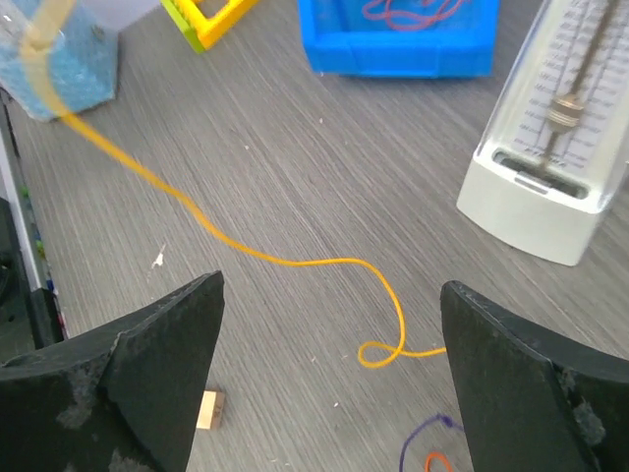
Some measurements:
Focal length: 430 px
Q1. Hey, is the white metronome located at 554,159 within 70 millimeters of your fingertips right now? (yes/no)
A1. No

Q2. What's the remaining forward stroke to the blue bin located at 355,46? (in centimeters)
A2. Roughly 25.3 centimeters

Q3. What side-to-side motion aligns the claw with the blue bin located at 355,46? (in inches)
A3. 0.6 inches to the right

